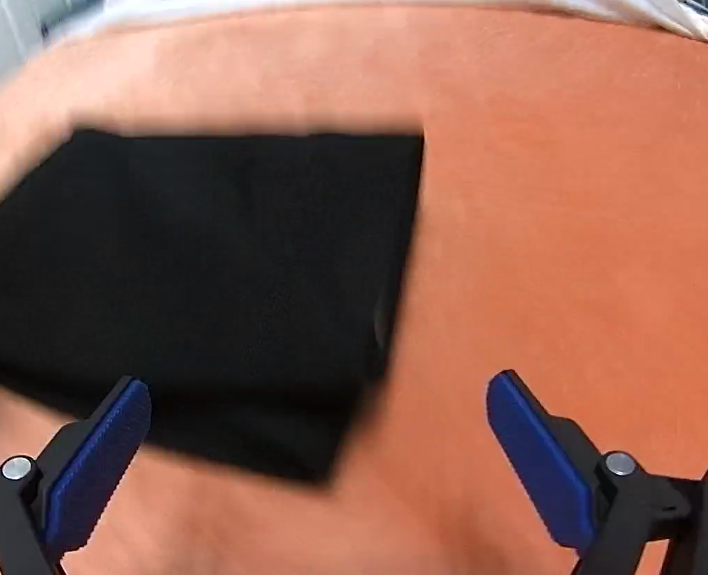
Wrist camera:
What's the depth of the point at (403, 564) in this frame?
Its depth is about 5.9 in.
Between the point at (37, 79) and the point at (655, 90), which is at greater depth?
I'd go with the point at (37, 79).
What's the range from the camera to the point at (563, 253)?
The camera is 9.9 in from the point at (563, 253).
Between the point at (563, 253) and the point at (655, 90), what's the distance?
Straight line: 15.2 in.
Check whether the distance from the camera to the point at (577, 75) exceeds 10 in.
yes
